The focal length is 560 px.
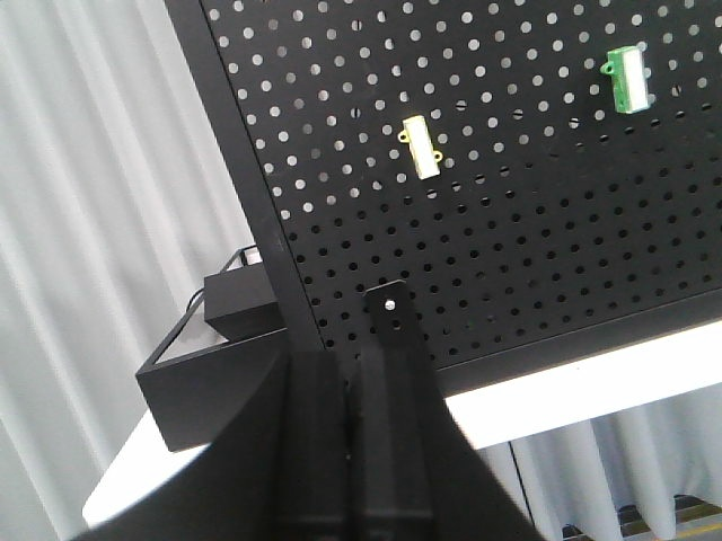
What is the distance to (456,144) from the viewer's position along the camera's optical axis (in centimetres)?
35.4

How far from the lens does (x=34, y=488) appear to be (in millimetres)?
1238

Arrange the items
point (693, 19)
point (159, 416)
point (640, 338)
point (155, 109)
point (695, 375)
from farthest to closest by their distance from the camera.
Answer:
point (155, 109) > point (159, 416) > point (640, 338) > point (695, 375) > point (693, 19)

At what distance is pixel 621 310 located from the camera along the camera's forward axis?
1.252 ft

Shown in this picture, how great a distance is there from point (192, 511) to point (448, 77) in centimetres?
32.2

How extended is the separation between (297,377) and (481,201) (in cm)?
28.6

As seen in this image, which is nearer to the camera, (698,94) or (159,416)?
(698,94)

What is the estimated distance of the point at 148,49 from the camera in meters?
1.113

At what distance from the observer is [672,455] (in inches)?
48.24

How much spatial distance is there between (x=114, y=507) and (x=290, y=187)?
27.1 cm

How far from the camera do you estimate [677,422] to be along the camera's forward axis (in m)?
1.208

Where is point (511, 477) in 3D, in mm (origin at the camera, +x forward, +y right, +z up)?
(1175, 338, -481)

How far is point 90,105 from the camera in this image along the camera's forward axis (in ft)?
3.529

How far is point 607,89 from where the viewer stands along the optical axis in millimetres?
346

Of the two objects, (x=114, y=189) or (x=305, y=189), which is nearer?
(x=305, y=189)

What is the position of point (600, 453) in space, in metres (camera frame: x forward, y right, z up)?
(1.211, 0.539, -0.445)

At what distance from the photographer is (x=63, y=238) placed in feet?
3.661

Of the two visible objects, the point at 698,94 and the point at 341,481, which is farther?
the point at 698,94

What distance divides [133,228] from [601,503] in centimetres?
113.9

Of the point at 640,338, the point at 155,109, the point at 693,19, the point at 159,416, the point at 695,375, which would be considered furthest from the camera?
the point at 155,109

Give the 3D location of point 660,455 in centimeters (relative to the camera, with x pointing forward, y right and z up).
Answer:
(119.5, 65.9, -44.4)

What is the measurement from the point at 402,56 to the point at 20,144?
1.006m

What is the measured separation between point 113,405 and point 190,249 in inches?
15.02
